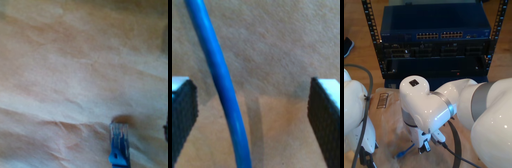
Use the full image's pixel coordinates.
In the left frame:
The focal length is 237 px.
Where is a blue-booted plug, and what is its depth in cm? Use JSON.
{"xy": [119, 149], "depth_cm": 15.9}
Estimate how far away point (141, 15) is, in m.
0.121
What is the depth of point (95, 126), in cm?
17.5
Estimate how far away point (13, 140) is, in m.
0.214
